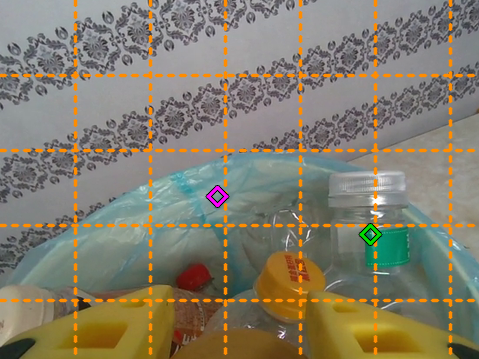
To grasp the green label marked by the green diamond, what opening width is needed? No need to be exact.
around 2 centimetres
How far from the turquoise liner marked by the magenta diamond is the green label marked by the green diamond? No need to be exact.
around 13 centimetres
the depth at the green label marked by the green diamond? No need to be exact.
around 17 centimetres
